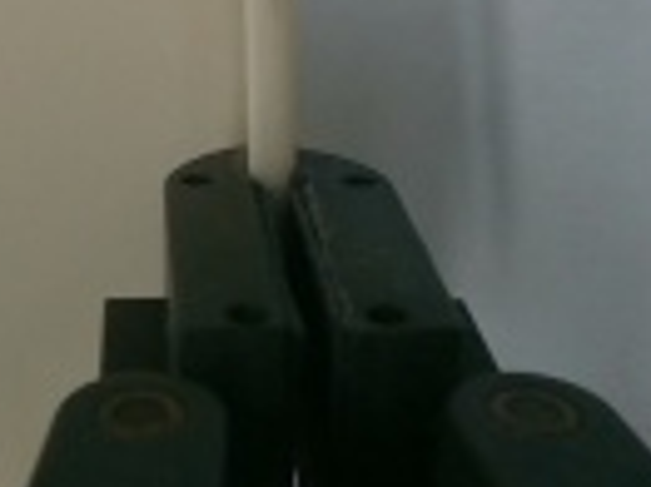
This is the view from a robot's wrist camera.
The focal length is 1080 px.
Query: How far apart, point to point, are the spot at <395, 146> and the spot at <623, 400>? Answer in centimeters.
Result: 4.1 cm
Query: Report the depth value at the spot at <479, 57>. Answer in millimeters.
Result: 132 mm
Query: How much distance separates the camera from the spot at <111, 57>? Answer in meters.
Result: 0.114 m
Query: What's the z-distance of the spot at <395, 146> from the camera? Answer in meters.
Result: 0.137 m
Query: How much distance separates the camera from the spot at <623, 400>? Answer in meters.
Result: 0.136 m
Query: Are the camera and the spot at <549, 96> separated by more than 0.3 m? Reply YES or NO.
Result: NO
